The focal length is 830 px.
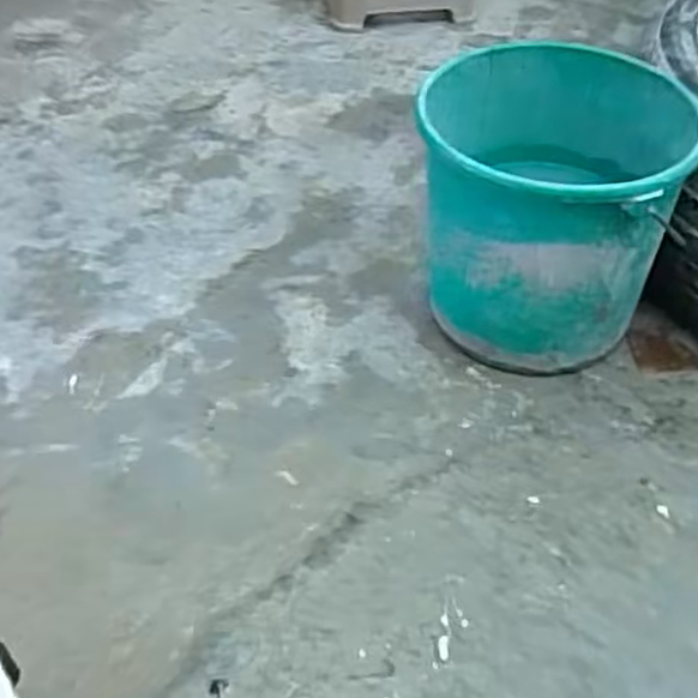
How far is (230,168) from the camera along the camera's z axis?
3.913 ft

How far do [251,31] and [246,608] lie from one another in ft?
3.650

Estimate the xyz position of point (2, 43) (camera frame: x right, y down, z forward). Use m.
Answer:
(-0.589, -0.523, 1.462)

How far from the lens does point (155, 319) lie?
963mm

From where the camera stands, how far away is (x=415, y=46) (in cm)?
146.4

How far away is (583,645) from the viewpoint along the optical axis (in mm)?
670

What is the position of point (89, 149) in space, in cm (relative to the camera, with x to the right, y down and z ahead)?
(-37.3, -28.9, 123.2)

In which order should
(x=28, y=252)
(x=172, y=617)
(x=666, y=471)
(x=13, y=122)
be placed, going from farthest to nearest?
1. (x=13, y=122)
2. (x=28, y=252)
3. (x=666, y=471)
4. (x=172, y=617)

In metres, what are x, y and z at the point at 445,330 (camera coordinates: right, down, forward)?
(0.105, -0.020, 0.896)

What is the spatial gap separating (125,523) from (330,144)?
669 mm

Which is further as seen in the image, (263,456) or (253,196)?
(253,196)

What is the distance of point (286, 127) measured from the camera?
1.263 meters

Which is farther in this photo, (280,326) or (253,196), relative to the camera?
(253,196)

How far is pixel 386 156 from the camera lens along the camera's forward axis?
1206 mm

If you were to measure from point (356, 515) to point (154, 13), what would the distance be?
1156 mm

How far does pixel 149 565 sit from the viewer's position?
75.0 centimetres

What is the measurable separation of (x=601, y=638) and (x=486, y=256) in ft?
1.146

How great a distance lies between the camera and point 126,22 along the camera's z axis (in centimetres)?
152.1

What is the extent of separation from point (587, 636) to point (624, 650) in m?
0.031

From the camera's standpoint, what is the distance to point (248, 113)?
1.283 metres

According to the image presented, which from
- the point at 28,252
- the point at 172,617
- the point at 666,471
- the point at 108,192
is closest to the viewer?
the point at 172,617

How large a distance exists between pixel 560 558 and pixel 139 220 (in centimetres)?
68.9

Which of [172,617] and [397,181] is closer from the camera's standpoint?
[172,617]
